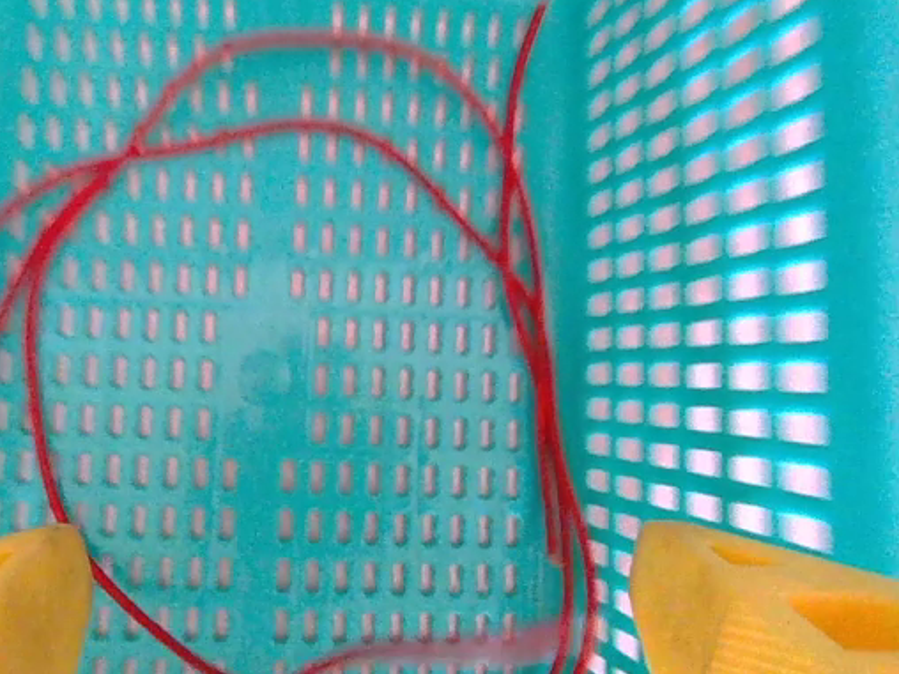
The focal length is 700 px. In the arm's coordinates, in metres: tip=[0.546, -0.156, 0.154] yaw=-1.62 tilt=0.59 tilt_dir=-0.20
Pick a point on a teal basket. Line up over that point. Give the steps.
Teal basket: at (285, 381)
Going straight down, the gripper lands at: (319, 469)
Offset right in the picture ≈ -0.010 m
Offset up in the picture ≈ 0.028 m
Picture right, in the arm's axes = (cos(yaw), sin(yaw)) = (cos(-1.62), sin(-1.62)) = (-0.049, -0.999)
Picture up, in the arm's axes = (-sin(yaw), cos(yaw)) = (0.999, -0.049)
Move = offset right · picture right + offset up · picture up = -0.010 · (-0.049, -0.999) + 0.028 · (0.999, -0.049) = (0.028, 0.009) m
New position = tip + move = (0.546, -0.156) + (0.028, 0.009) = (0.574, -0.147) m
Distance to move = √(0.028² + 0.009²) = 0.029 m
Lined up already (within 0.02 m)? 0.029 ≥ 0.02, so no
